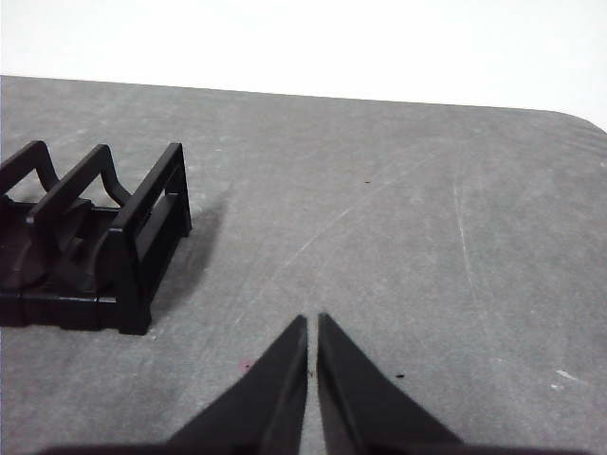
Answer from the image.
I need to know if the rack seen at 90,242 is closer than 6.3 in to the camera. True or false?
False.
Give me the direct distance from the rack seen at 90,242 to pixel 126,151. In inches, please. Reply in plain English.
In the real scene, the rack seen at 90,242 and pixel 126,151 are separated by 7.8 in, point to point.
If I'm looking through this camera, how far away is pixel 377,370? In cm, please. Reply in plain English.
Seen from the camera, pixel 377,370 lies at a depth of 8.8 cm.
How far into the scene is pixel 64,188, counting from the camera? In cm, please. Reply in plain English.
The estimated depth of pixel 64,188 from the camera is 26.1 cm.
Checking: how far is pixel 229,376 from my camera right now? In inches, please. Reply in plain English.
Pixel 229,376 has a depth from the camera of 9.6 in.
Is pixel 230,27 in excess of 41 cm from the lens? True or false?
True.
